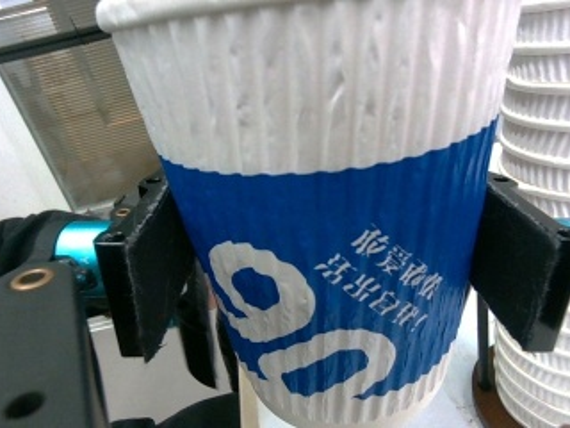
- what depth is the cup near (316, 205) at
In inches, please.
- I'd estimate 2.5 in.
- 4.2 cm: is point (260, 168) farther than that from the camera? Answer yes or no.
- Yes.
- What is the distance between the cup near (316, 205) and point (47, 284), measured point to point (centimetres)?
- Straight line: 4.7 cm.
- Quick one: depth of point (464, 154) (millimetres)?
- It's 66 mm away.
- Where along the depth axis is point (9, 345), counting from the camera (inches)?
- 2.1 in from the camera.
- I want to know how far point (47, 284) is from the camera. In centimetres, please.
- Estimated at 6.5 cm.
